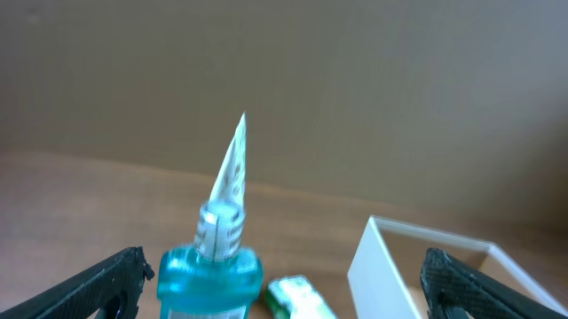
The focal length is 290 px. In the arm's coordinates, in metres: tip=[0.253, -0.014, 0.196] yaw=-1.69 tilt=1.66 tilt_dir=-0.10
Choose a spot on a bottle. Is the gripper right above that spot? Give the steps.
Bottle: pixel (209, 275)
Where the gripper would land: below the image
Gap right in the image ≈ -0.031 m
Gap up in the image ≈ 0.080 m
Image right, in the arm's axes = (cos(yaw), sin(yaw)) = (cos(-1.69), sin(-1.69)) = (-0.119, -0.993)
Image up, in the arm's axes = (-sin(yaw), cos(yaw)) = (0.993, -0.119)
Move = gap right × image right + gap up × image up = -0.031 × (-0.119, -0.993) + 0.080 × (0.993, -0.119) = (0.083, 0.021) m
New position = tip + move = (0.253, -0.014) + (0.083, 0.021) = (0.336, 0.007) m
Distance to move = √(0.083² + 0.021²) = 0.086 m
Lined up (within 0.02 m)? 0.086 ≥ 0.02, so no
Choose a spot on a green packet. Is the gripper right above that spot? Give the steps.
Green packet: pixel (295, 301)
Where the gripper would land: below the image
Gap right in the image ≈ 0.059 m
Gap up in the image ≈ 0.165 m
Image right, in the arm's axes = (cos(yaw), sin(yaw)) = (cos(-1.69), sin(-1.69)) = (-0.119, -0.993)
Image up, in the arm's axes = (-sin(yaw), cos(yaw)) = (0.993, -0.119)
Move = gap right × image right + gap up × image up = 0.059 × (-0.119, -0.993) + 0.165 × (0.993, -0.119) = (0.157, -0.078) m
New position = tip + move = (0.253, -0.014) + (0.157, -0.078) = (0.410, -0.092) m
Distance to move = √(0.157² + (-0.078)²) = 0.175 m
Lined up (within 0.02 m)? 0.175 ≥ 0.02, so no
